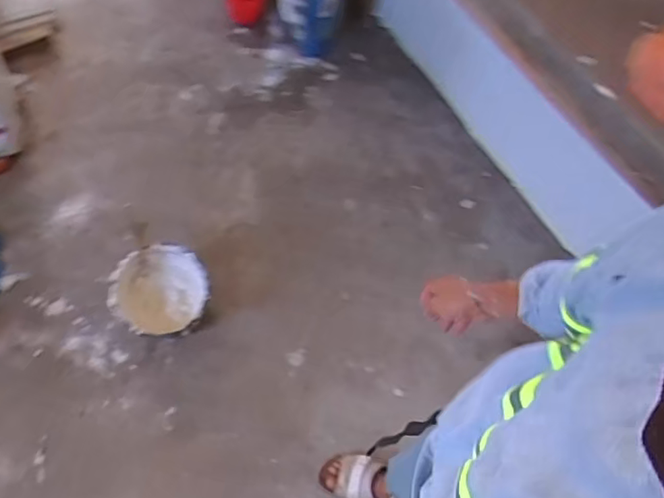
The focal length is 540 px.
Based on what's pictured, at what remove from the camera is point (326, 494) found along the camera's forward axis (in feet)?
4.431

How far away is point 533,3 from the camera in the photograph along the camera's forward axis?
1.285m

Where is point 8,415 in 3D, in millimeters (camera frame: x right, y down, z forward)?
(-842, 434, 1331)

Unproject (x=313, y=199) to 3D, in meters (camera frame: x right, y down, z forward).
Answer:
(-0.062, -0.162, 1.745)

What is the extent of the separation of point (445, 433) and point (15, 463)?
1.225m

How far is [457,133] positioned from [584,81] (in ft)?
2.518

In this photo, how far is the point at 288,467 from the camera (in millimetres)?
1371

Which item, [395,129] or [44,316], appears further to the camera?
[395,129]

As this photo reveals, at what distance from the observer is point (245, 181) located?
5.726ft

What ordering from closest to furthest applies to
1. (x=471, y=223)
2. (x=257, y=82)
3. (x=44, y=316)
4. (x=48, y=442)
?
(x=48, y=442)
(x=44, y=316)
(x=471, y=223)
(x=257, y=82)

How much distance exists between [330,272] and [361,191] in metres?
0.309

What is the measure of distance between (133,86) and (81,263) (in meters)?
0.638

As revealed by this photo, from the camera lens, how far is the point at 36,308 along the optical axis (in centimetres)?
150.1

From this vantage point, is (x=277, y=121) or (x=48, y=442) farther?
(x=277, y=121)

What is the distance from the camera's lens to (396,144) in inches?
73.24

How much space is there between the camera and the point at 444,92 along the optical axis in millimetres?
1941

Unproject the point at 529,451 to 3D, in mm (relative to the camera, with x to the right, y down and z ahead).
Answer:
(133, 137, 376)

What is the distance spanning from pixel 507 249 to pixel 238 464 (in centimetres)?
103.2

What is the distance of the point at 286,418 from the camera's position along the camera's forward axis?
1.439 m

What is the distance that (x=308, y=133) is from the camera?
187.0cm

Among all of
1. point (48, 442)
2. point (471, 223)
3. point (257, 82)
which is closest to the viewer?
point (48, 442)

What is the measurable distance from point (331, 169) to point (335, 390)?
724 mm

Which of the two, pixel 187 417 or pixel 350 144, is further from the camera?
pixel 350 144
